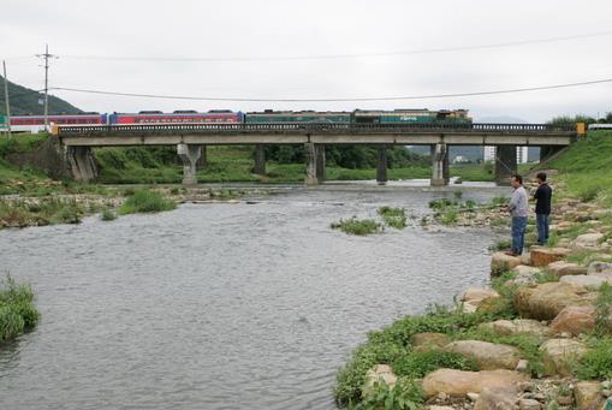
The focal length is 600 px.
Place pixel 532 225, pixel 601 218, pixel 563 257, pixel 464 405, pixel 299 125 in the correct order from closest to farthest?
1. pixel 464 405
2. pixel 563 257
3. pixel 601 218
4. pixel 532 225
5. pixel 299 125

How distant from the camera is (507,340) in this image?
10.2 metres

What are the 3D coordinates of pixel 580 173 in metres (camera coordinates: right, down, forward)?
(24.84, -2.81, 55.74)

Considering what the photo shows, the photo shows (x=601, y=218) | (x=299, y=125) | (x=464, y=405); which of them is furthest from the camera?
(x=299, y=125)

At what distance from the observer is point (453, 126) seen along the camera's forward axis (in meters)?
71.1

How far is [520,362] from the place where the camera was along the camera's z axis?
9204 mm

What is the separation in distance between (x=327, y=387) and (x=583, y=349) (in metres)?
4.22

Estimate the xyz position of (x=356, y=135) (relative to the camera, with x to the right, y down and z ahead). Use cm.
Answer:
(592, -818, 7164)

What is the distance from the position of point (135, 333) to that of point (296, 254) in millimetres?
12133

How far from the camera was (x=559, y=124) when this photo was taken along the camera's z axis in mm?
74405

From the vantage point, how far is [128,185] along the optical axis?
239 ft

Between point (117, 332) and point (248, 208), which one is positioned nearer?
point (117, 332)

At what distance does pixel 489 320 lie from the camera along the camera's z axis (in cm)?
1221

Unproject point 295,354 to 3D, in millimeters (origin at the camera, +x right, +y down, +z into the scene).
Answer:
(-225, 3082, 12404)

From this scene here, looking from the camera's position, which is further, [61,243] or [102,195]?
[102,195]

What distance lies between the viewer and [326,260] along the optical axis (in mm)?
23677

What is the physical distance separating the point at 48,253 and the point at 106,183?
56.5 m

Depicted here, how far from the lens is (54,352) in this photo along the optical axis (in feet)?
40.8

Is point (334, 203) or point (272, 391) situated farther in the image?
point (334, 203)

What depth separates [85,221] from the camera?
3711 cm

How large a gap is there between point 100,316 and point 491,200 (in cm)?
4261

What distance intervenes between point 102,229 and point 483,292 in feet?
79.7

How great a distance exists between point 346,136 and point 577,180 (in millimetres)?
31047
